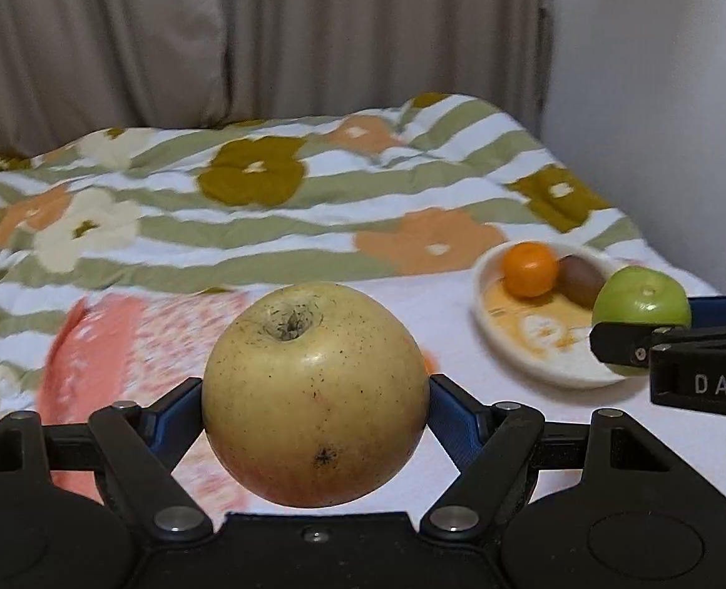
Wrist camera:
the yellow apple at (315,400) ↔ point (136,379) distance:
0.318 m
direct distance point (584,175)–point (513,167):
0.402 m
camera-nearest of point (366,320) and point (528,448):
point (528,448)
